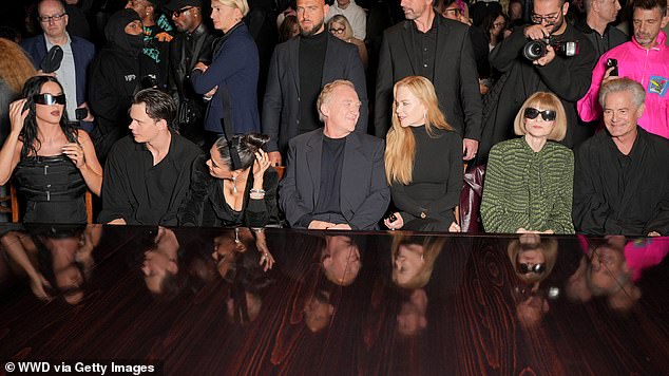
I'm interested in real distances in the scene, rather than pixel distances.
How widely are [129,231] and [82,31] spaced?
345 cm

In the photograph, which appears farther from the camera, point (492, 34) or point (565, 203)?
point (492, 34)

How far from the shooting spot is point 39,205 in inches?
147

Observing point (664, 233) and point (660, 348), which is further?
point (664, 233)

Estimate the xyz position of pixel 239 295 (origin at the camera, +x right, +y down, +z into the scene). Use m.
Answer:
(-0.24, 0.27, 2.08)

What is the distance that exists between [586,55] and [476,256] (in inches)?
78.9

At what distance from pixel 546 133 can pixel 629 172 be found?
0.43 meters

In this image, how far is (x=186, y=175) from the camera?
3629mm

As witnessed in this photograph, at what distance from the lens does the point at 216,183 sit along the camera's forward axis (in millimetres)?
3533

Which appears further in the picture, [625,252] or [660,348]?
[625,252]

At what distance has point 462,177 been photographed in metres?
3.71

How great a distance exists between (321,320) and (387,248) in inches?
24.7

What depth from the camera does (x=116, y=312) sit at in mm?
1965

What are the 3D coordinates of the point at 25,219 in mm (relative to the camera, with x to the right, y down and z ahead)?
(-1389, 140, 3744)

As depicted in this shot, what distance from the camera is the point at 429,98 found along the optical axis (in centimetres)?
366

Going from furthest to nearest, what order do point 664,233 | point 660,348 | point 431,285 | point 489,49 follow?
point 489,49 → point 664,233 → point 431,285 → point 660,348

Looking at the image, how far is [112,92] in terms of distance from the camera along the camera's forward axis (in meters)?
4.77

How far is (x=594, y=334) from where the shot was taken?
1856mm

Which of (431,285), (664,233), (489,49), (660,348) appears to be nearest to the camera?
(660,348)

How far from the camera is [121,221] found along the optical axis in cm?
359

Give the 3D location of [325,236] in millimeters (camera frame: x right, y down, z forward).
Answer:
(-29, 154, 2674)

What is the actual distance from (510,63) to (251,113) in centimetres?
135

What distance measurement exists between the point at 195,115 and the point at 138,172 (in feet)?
3.33
